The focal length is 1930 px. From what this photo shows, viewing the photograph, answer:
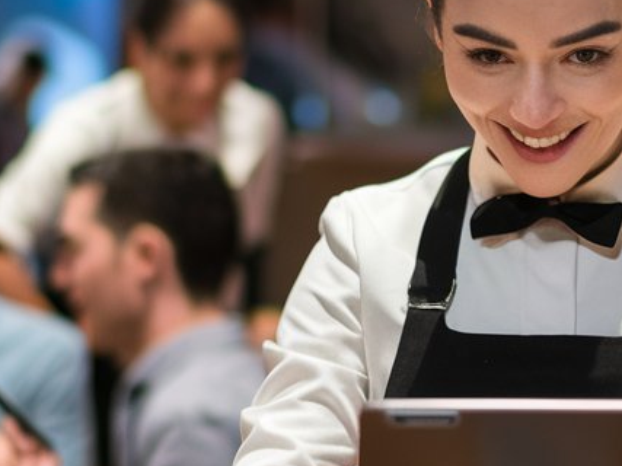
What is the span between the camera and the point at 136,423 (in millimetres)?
2984

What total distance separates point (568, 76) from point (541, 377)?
0.92 feet

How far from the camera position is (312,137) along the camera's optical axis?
7.32 meters

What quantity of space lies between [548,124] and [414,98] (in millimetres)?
8964

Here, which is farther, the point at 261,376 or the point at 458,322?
the point at 261,376

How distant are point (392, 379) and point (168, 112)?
302cm

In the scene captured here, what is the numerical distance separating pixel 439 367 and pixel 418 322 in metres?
0.05

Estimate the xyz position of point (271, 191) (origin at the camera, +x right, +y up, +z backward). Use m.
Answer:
(-0.10, 0.11, -5.27)

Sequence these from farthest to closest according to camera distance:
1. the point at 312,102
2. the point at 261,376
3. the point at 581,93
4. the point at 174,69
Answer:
the point at 312,102, the point at 174,69, the point at 261,376, the point at 581,93

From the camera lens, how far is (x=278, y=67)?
34.1ft

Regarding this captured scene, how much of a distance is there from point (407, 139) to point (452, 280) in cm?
561

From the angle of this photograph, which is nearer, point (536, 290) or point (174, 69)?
point (536, 290)

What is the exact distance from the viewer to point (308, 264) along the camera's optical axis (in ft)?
6.14

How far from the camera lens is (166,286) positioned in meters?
3.34

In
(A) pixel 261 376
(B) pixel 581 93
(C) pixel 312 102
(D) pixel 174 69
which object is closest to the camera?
(B) pixel 581 93

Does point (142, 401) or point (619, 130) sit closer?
point (619, 130)

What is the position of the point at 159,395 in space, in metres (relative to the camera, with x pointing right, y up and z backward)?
(-0.23, -0.25, -2.97)

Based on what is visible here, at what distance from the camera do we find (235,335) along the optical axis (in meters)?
3.25

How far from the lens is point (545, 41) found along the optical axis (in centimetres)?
164

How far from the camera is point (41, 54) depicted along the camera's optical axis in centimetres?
985

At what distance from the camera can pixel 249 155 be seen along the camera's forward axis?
4.94m

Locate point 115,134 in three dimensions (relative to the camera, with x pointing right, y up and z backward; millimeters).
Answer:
(-476, 241, -4849)

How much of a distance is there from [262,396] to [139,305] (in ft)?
5.19
